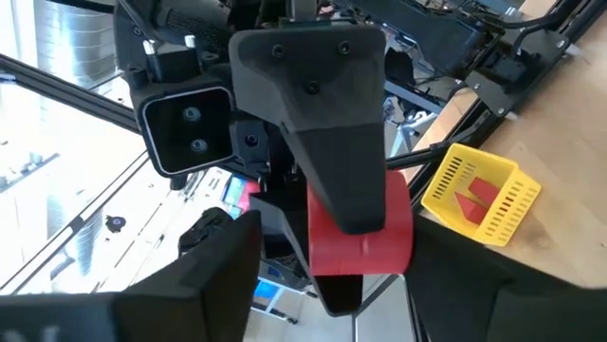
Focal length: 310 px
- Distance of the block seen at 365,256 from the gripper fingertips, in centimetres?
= 2.4
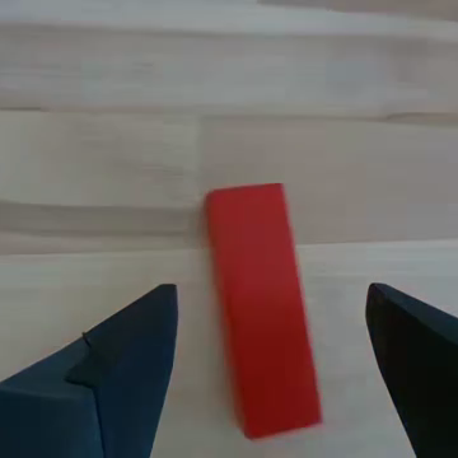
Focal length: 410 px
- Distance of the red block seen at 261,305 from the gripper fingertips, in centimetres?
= 2.1
